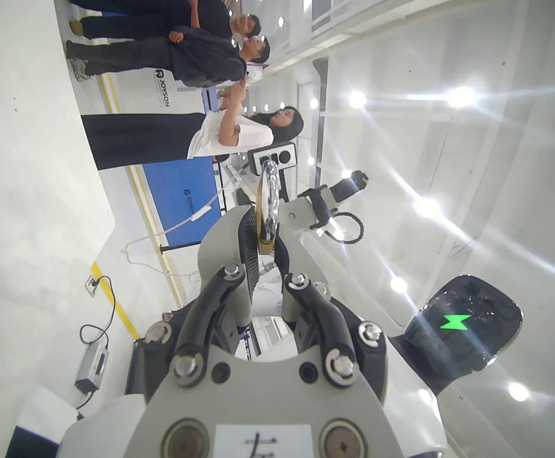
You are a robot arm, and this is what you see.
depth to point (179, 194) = 305 cm
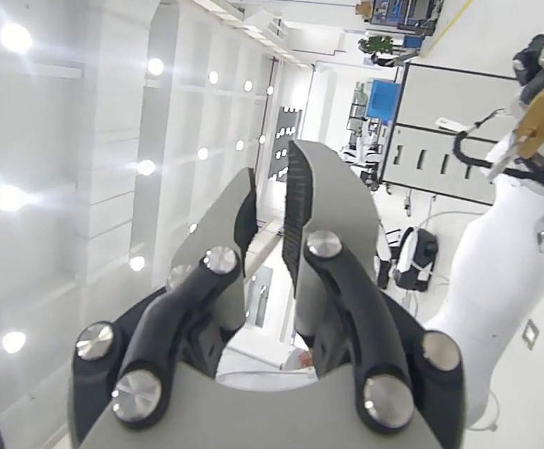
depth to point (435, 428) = 7 cm
